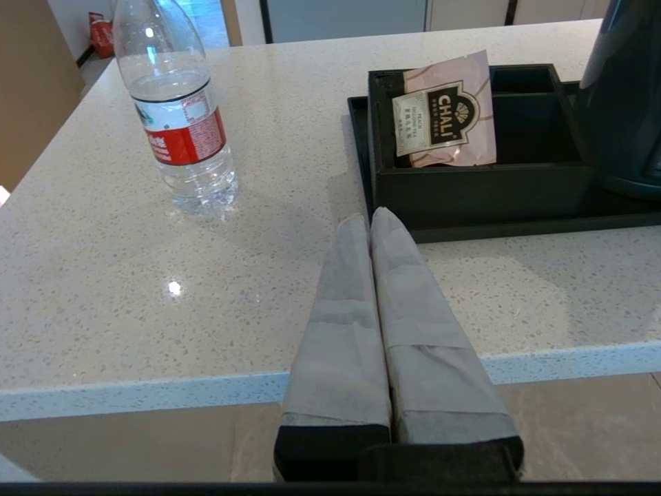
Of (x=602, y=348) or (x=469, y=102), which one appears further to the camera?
(x=469, y=102)

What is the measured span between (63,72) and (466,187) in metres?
2.754

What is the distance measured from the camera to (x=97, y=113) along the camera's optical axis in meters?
0.576

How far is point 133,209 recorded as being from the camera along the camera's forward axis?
42.6cm

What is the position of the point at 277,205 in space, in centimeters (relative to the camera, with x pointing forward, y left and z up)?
(41.8, 4.9, 3.9)

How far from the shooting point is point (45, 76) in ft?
7.416

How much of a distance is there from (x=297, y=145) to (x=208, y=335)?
9.95 inches

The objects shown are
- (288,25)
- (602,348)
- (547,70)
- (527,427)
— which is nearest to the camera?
(602,348)

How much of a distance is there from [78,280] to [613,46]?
0.458 metres

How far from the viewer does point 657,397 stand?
1207 mm

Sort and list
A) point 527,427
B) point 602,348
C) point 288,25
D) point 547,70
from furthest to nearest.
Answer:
point 288,25
point 527,427
point 547,70
point 602,348

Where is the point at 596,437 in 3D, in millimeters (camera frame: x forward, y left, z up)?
(1141, -681, -487)

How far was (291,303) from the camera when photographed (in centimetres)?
33.6

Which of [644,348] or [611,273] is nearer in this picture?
[644,348]

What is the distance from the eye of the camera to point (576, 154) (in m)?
0.347

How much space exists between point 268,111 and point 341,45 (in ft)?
0.755

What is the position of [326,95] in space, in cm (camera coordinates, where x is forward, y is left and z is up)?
(57.8, 0.7, 19.4)

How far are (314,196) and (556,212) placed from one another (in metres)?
0.208

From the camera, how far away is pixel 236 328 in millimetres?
324

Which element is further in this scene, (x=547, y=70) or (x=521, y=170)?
(x=547, y=70)

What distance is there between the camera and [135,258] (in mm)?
379

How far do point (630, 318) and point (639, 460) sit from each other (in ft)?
3.520

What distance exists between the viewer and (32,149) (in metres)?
2.043
